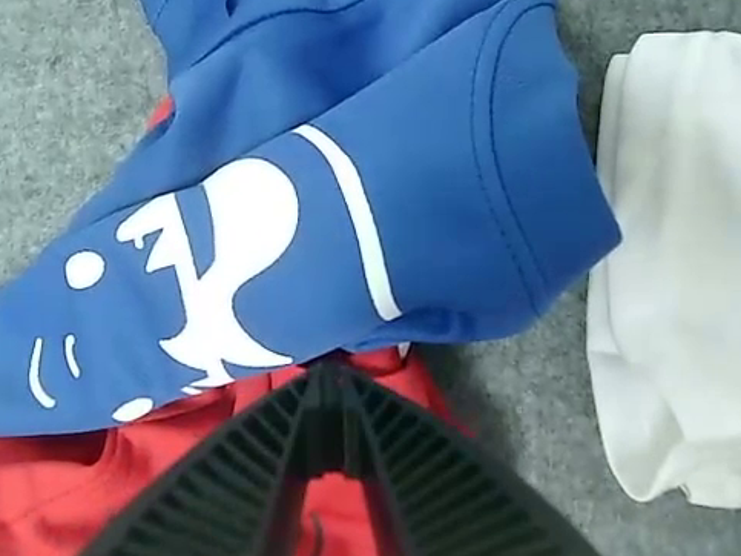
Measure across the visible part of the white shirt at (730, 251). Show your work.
Real size ~ 13.0 cm
Opposite edges: (730, 33), (730, 509)
Size in pixels = 509 - 33 = 476 px
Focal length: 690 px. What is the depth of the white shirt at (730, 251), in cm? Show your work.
Distance from the camera = focal length * real size / size in pixels = 690 * 13.0 / 476 = 18.8 cm
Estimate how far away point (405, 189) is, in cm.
15.8
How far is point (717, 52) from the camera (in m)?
0.18
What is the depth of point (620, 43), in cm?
21.0
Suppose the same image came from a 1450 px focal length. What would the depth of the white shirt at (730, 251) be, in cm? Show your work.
Distance from the camera = focal length * real size / size in pixels = 1450 * 13.0 / 476 = 39.6 cm
